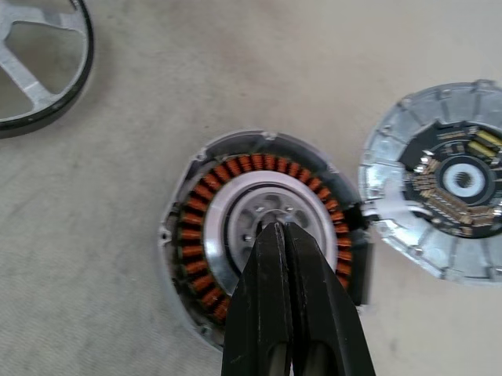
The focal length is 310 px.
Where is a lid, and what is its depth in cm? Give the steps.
Position in the image: (446, 212)
Endpoints: (430, 88), (430, 272)
Size in the image = 272 − 88 = 184 px
True size ≈ 8.4 cm
Distance = focal length × true size ÷ size in the image = 310 × 8.4 ÷ 184 = 14.2 cm
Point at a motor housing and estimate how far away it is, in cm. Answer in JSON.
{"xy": [245, 211], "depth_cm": 12.1}
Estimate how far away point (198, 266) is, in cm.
10.9
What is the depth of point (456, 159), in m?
0.141
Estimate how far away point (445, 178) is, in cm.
14.0
